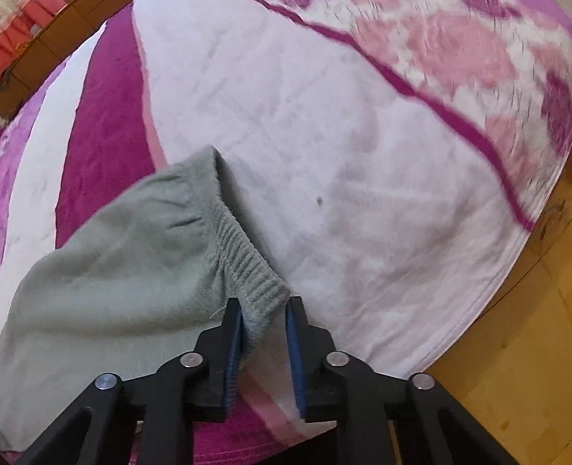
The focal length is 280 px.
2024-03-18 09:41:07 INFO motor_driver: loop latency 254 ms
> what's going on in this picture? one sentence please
a black gripper is down at a piece of grey fabric lying on a white and dark pink patterned cloth, with a tan surface off to the right.
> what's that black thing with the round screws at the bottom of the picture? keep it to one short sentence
it's the gripper, with its black fingers.
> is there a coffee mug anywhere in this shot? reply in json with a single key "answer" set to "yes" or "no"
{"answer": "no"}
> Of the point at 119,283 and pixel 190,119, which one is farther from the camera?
pixel 190,119
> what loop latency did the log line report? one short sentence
the loop latency was 254 ms.
